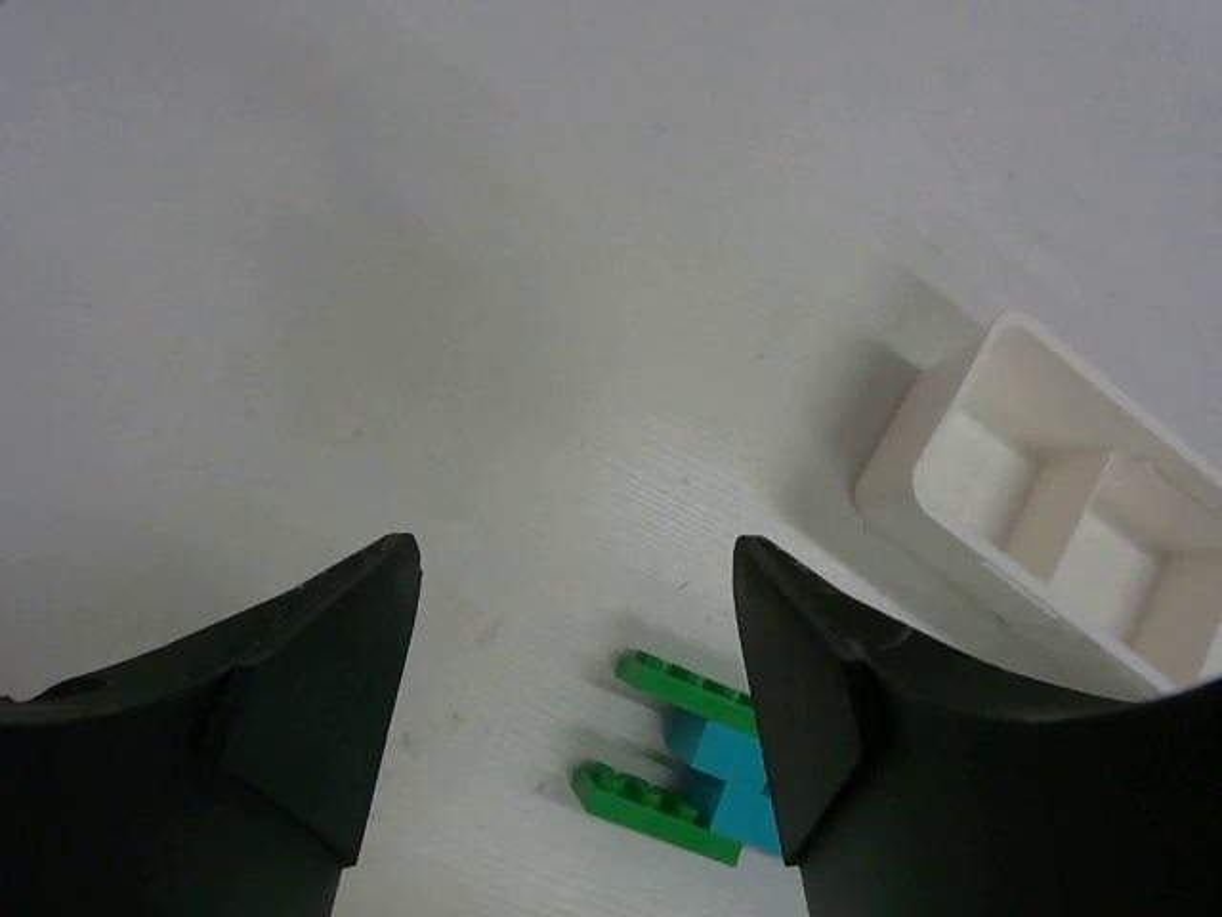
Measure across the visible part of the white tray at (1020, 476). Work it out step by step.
Actual size ≈ 10.4 cm
Opposite edges: (995, 612), (1153, 420)
Apparent size = √((1153 − 995)² + (612 − 420)²) = 249 px
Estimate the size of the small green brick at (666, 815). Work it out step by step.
Actual size ≈ 6.8 cm
Opposite edges: (574, 780), (741, 845)
Apparent size = √((741 − 574)² + (845 − 780)²) = 179 px
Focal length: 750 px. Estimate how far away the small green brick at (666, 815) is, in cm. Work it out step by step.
Depth = focal length × actual size ÷ apparent size = 750 × 6.8 ÷ 179 = 28.5 cm
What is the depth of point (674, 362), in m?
0.329
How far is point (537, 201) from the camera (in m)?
0.323
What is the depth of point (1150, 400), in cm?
39.1
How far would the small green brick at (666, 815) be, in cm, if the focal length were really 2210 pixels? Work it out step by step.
Depth = focal length × actual size ÷ apparent size = 2210 × 6.8 ÷ 179 = 84.0 cm
